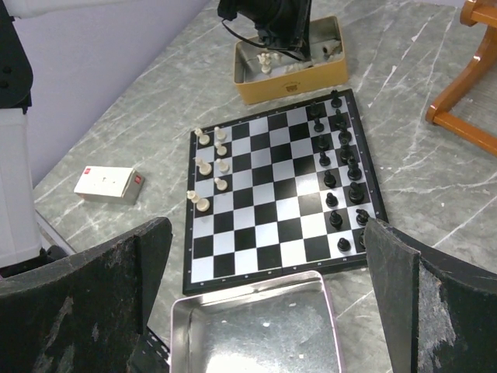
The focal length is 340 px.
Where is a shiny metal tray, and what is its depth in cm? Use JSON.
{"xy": [255, 328], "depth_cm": 41.7}
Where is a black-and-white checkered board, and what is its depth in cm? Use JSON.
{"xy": [262, 236], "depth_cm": 45.8}
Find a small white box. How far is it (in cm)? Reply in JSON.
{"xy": [109, 184], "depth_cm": 56.2}
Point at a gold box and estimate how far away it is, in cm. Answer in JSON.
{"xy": [260, 87], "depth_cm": 56.5}
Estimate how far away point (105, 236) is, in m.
0.557
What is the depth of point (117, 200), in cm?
56.2
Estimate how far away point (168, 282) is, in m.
0.485
